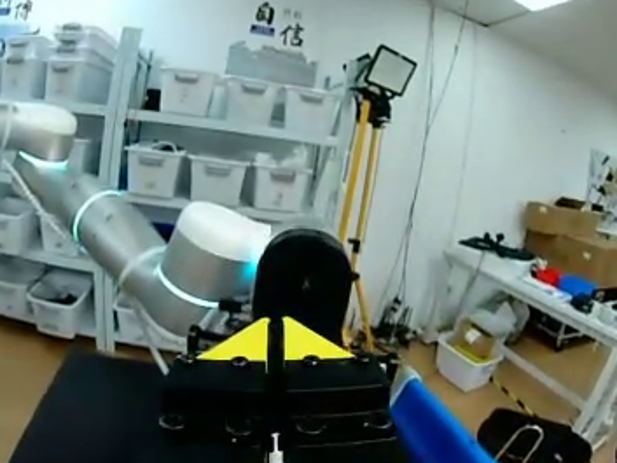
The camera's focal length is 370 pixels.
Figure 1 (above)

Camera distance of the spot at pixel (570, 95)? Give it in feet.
Around 10 feet.
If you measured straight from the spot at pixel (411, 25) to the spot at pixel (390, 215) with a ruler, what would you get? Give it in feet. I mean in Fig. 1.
Around 5 feet.
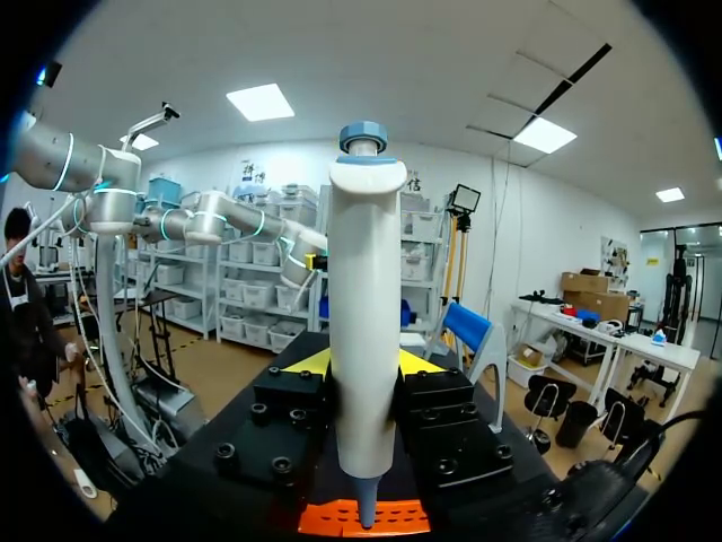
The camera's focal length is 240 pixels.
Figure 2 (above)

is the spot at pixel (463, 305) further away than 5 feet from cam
Yes.
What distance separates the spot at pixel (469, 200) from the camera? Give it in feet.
Around 6 feet.
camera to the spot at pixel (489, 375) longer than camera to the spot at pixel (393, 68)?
Yes.
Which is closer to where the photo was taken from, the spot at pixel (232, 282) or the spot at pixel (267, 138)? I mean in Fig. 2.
The spot at pixel (232, 282).
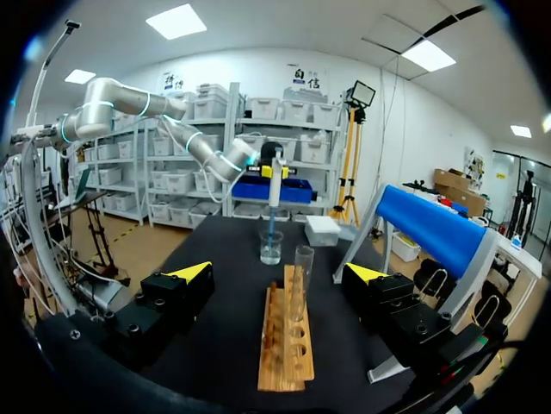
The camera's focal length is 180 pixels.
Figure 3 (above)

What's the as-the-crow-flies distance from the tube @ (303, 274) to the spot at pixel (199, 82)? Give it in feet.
Around 9 feet.
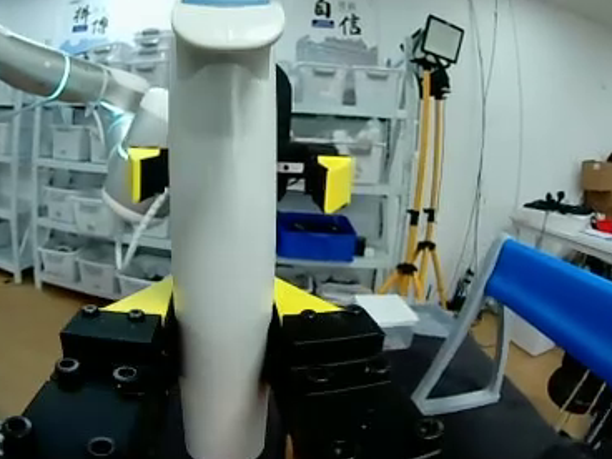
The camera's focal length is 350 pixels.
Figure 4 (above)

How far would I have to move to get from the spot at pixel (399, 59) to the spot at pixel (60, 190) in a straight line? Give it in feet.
Around 8 feet.
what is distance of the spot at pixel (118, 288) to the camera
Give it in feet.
Around 6 feet.
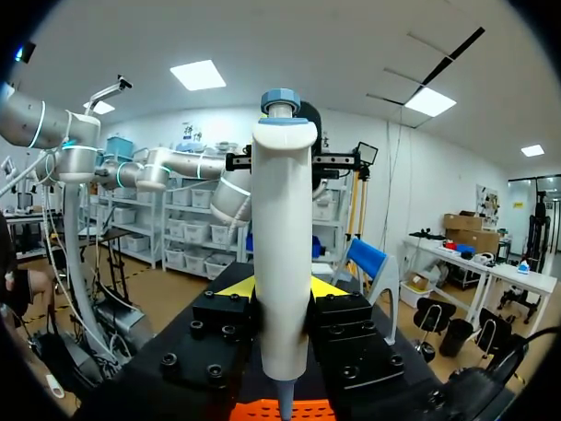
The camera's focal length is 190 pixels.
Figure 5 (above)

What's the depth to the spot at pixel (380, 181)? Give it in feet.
Around 9 feet.
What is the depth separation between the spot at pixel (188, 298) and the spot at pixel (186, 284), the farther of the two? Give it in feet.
Around 1 foot.
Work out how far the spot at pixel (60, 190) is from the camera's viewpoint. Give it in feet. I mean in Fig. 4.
Around 6 feet.
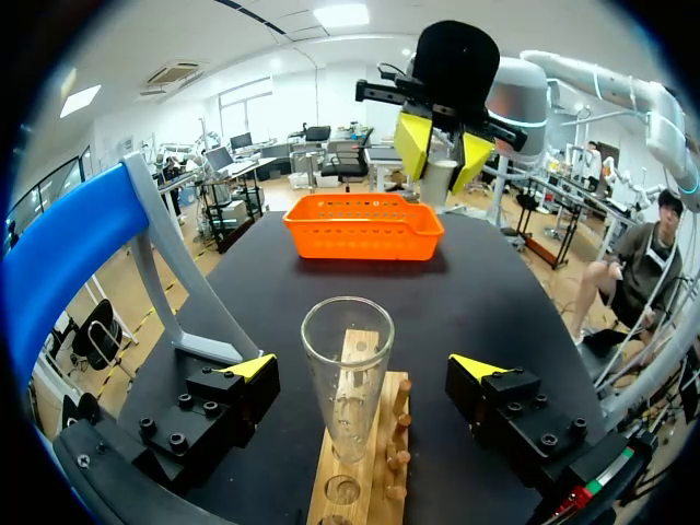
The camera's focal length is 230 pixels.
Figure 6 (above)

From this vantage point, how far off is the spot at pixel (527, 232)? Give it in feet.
Around 8 feet.
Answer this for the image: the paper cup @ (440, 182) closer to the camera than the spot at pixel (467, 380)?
No.
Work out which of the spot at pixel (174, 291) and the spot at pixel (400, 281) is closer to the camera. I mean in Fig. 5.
The spot at pixel (174, 291).
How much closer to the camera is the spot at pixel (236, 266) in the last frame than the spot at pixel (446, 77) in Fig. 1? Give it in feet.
7 feet.
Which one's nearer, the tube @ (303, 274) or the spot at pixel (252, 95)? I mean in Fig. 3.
The tube @ (303, 274).
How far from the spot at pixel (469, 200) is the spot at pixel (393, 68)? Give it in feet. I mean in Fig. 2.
Around 4 feet.
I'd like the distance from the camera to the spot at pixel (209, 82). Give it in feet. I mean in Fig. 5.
Around 7 feet.
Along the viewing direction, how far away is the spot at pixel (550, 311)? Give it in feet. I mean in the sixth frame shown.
Around 1 foot.
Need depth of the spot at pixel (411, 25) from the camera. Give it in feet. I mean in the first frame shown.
Around 8 feet.
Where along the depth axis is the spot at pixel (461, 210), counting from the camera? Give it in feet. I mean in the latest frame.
Around 8 feet.
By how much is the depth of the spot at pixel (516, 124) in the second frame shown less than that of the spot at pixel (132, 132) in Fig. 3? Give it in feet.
1 foot.
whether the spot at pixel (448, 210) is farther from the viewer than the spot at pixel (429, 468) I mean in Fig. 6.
Yes.
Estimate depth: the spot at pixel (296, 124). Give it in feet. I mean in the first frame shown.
Around 6 feet.
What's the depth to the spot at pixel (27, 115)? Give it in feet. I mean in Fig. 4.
Around 6 feet.
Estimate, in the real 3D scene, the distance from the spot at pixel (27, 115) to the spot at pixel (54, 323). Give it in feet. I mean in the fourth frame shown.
Around 5 feet.
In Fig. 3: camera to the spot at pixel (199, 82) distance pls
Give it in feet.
Around 7 feet.
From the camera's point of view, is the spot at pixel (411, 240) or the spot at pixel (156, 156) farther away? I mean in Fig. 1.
The spot at pixel (411, 240).
